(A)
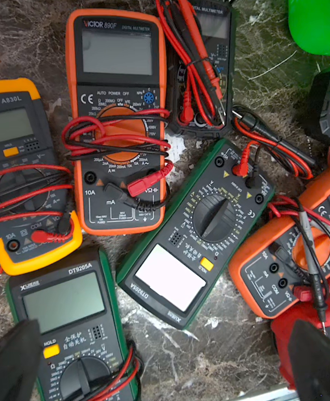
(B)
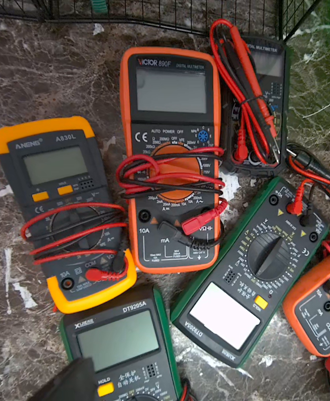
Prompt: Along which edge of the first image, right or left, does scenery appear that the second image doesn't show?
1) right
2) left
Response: 1

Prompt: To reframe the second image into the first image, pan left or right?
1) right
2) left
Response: 1

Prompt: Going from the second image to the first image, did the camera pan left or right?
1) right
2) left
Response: 1

